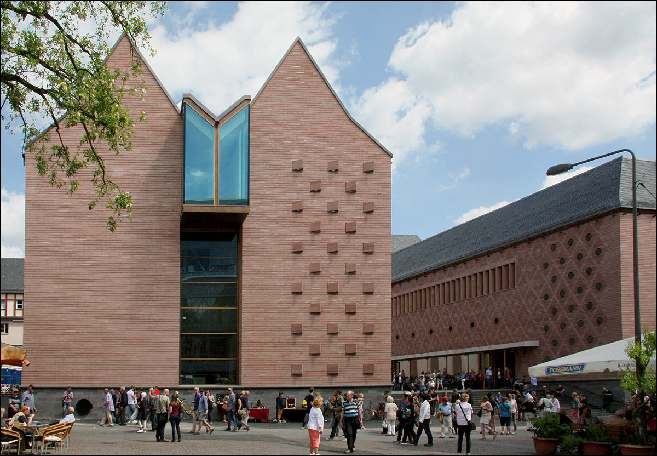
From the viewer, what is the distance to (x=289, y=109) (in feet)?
113

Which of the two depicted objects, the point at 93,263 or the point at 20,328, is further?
the point at 20,328

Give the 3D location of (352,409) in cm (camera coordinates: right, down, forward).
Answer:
(63, 468, 1953)

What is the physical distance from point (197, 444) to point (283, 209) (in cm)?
1475

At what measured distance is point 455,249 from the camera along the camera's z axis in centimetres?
5912

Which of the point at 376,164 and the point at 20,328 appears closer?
the point at 376,164

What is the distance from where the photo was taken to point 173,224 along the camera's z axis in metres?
32.7

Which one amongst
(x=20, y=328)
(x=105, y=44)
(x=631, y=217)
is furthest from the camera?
(x=20, y=328)

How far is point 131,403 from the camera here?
91.9 ft

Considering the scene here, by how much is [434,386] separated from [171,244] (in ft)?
55.5

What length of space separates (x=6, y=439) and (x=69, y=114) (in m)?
7.97

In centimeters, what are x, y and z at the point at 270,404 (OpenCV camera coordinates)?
(-246, 746, 3194)

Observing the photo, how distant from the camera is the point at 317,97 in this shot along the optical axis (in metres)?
34.8

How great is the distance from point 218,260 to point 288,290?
136 inches

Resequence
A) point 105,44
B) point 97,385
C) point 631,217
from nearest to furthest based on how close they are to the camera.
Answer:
1. point 105,44
2. point 97,385
3. point 631,217

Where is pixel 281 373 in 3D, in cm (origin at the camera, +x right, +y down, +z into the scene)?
(-200, 621, 3228)

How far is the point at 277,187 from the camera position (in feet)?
110

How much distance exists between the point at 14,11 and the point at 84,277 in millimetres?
16943

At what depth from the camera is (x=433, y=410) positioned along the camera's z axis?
35469mm

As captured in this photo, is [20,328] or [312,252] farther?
[20,328]

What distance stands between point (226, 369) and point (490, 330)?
24.5 metres

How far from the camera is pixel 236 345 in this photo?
33031mm

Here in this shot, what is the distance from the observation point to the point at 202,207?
31.0 meters
